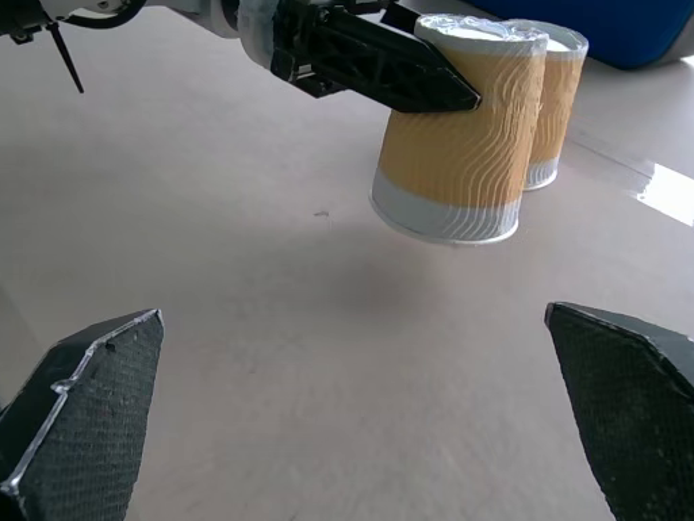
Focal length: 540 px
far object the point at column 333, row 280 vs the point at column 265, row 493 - the point at column 333, row 280
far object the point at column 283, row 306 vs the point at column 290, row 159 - the point at column 290, row 159
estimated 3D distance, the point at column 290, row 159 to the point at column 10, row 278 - 7.1 in
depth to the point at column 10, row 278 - 9.6 in
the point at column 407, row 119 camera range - 9.6 in
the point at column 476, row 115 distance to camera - 9.2 in
